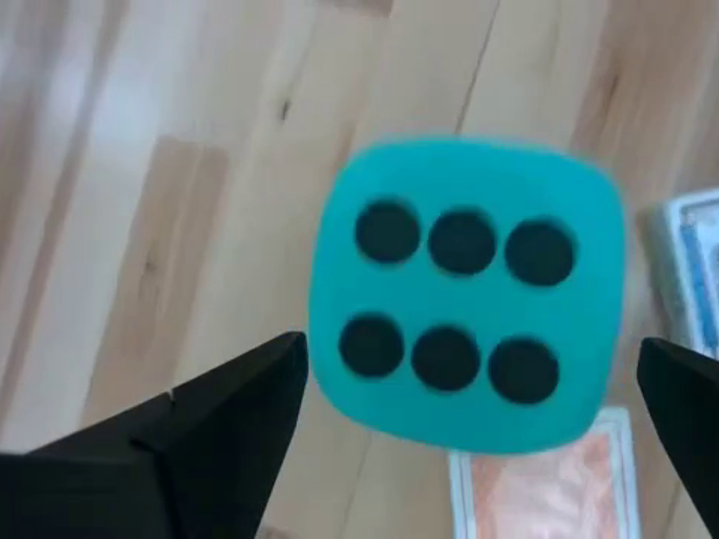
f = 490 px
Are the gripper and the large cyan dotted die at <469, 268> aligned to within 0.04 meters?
Yes

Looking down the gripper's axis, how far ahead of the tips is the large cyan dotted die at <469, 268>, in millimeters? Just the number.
7

